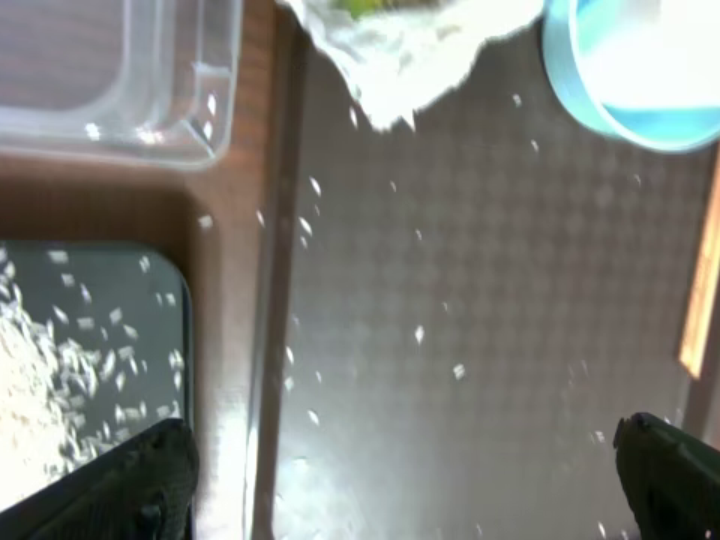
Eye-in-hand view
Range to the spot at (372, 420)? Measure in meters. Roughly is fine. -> Looks like 0.28 m.
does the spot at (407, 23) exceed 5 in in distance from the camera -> Yep.
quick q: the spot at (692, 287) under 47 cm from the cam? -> Yep.
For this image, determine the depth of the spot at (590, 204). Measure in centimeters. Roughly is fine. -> Roughly 28 cm from the viewpoint.
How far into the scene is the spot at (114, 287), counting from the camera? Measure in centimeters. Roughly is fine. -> It's roughly 24 cm from the lens.
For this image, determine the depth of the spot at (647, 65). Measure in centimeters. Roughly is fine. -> Roughly 20 cm.
